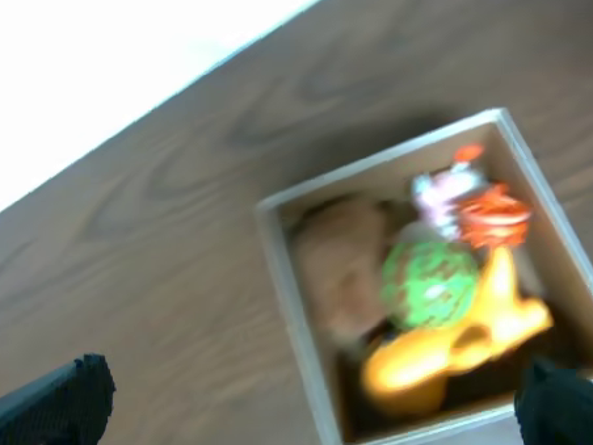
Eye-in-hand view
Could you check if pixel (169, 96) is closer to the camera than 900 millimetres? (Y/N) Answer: Y
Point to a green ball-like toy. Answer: (432, 282)
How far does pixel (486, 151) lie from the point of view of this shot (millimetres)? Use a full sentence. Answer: Pixel (486, 151) has a depth from the camera of 335 millimetres.
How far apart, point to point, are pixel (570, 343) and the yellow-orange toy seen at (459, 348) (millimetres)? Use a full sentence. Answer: A string stretched from pixel (570, 343) to the yellow-orange toy seen at (459, 348) would measure 100 millimetres.
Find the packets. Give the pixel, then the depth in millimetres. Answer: I can't see the packets here.
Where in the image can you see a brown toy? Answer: (335, 259)
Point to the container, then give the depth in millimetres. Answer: (382, 158), 319 millimetres
